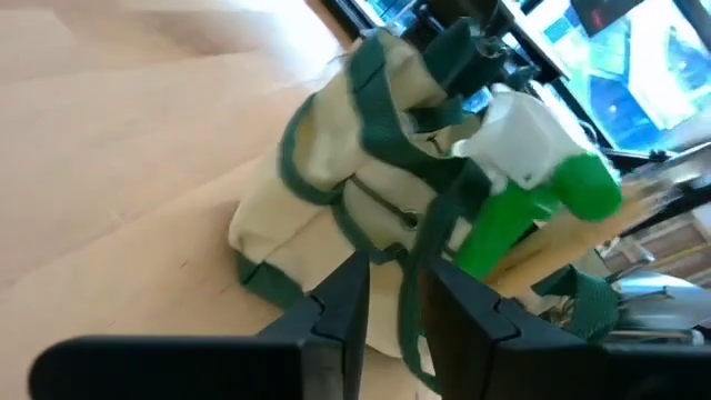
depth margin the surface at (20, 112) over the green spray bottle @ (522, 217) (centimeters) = 6
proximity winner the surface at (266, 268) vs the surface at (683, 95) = surface at (266, 268)
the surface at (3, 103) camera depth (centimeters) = 18
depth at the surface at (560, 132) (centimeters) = 10
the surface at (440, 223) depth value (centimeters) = 13
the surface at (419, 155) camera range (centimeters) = 13
